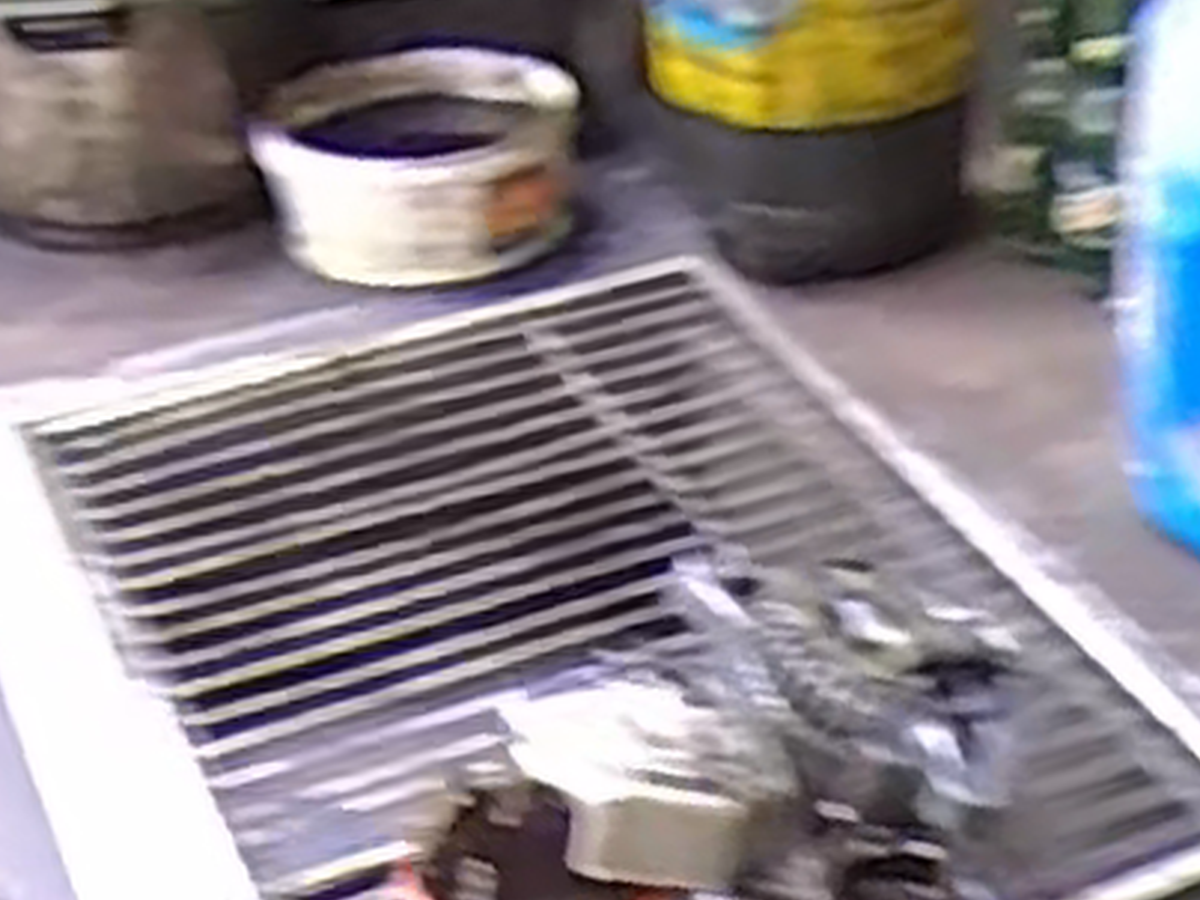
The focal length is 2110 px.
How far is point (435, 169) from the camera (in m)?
1.304
